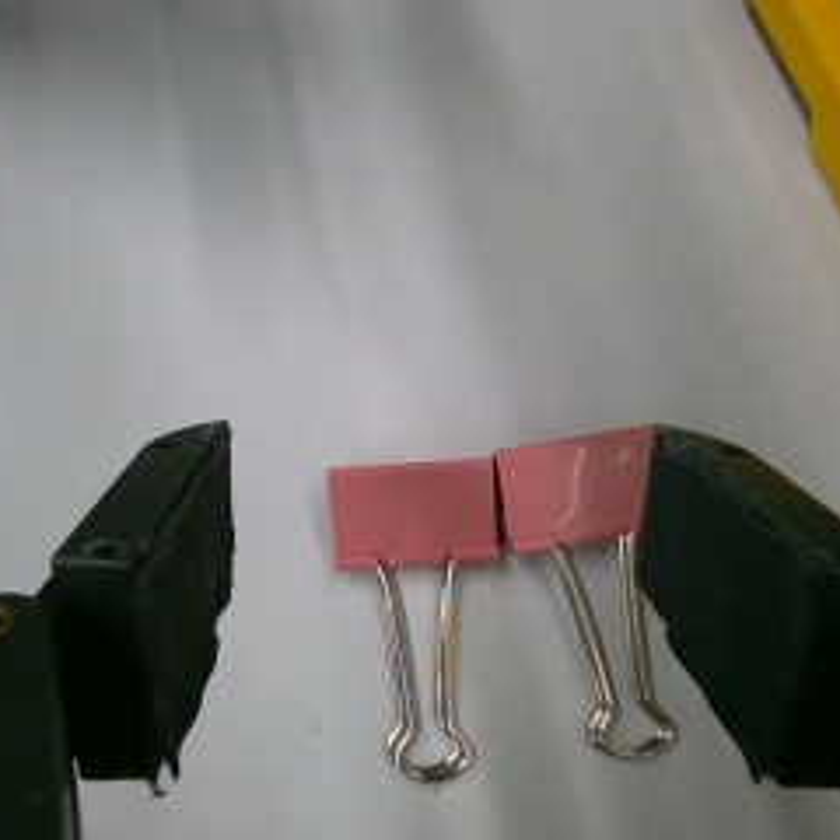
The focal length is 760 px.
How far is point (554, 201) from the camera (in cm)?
24.2
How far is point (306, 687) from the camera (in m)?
0.190
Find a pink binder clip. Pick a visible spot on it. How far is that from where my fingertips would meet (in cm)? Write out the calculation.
Where the fingertips would meet: at (423, 464), depth ≈ 11.2 cm
Pink binder clip: at (411, 509), depth ≈ 19.1 cm
Ahead = object depth − fingertip depth = 19.1 − 11.2 = 7.9 cm
Right of the fingertips ≈ 0.3 cm
Down from the fingertips ≈ 1.6 cm
Distance = √(ahead² + right² + down²) = √(7.9² + 0.3² + 1.6²) = 8.1 cm
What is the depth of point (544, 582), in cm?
19.6
